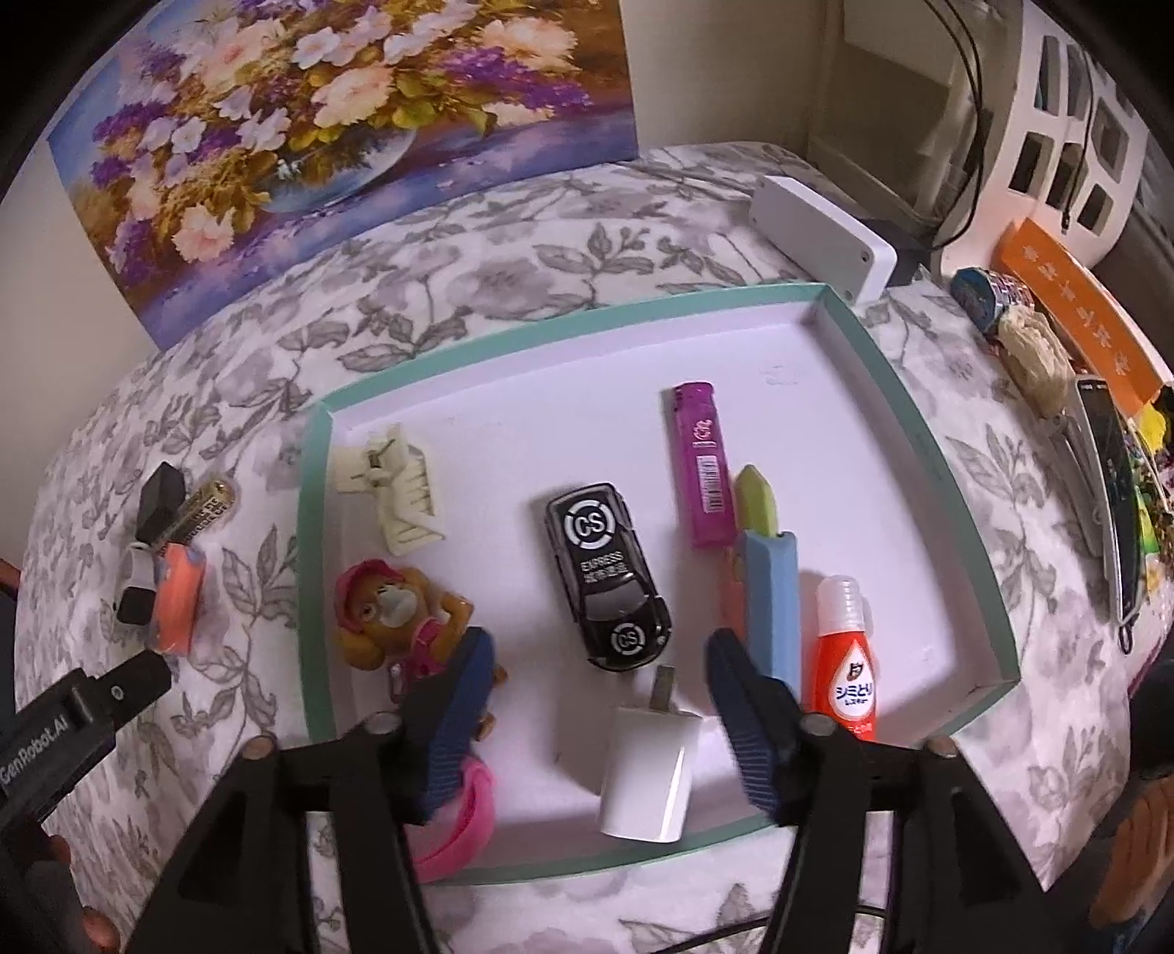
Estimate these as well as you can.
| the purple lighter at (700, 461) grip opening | 2.1 centimetres. |
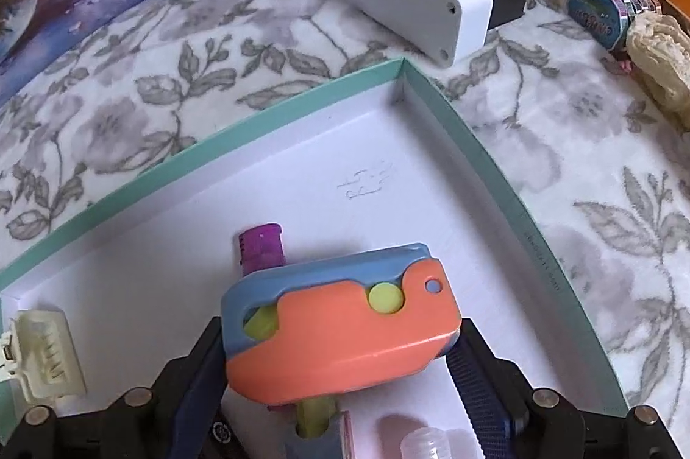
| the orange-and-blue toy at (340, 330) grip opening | 3.9 centimetres. |
